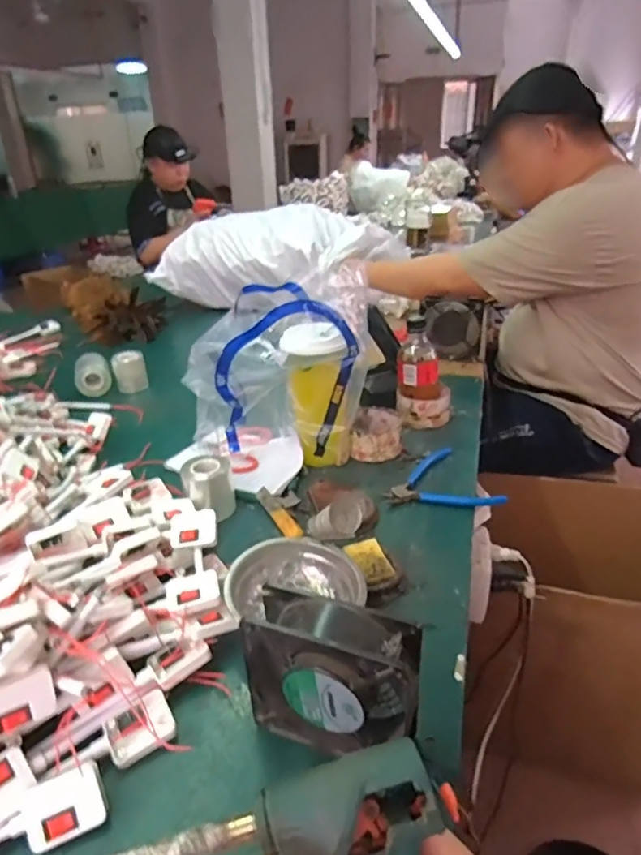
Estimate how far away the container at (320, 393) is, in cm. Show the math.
Edges: (309, 320), (337, 466)
Real size parallel to the image plane: about 20.3 cm
Size in the image = sqrt((337 - 309)^2 + (466 - 320)^2) = 149 px
Focal length: about 530 px
Distance from the camera = focal length * real size / size in the image = 530 * 20.3 / 149 = 72.2 cm
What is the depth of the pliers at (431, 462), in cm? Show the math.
Edges: (388, 493), (507, 501)
Real size parallel to the image plane: about 15.3 cm
Size in the image = sqrt((507 - 388)^2 + (501 - 493)^2) = 119 px
Distance from the camera = focal length * real size / size in the image = 530 * 15.3 / 119 = 68.1 cm
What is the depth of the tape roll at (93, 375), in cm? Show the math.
Edges: (92, 352), (92, 398)
Real size parallel to the image plane: about 8.8 cm
Size in the image = 398 - 352 = 46 px
Distance from the camera = focal length * real size / size in the image = 530 * 8.8 / 46 = 101.4 cm
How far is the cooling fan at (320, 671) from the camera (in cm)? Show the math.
Edges: (245, 670), (419, 670)
Real size parallel to the image plane: about 12.5 cm
Size in the image = 419 - 245 = 174 px
Distance from the camera = focal length * real size / size in the image = 530 * 12.5 / 174 = 38.1 cm
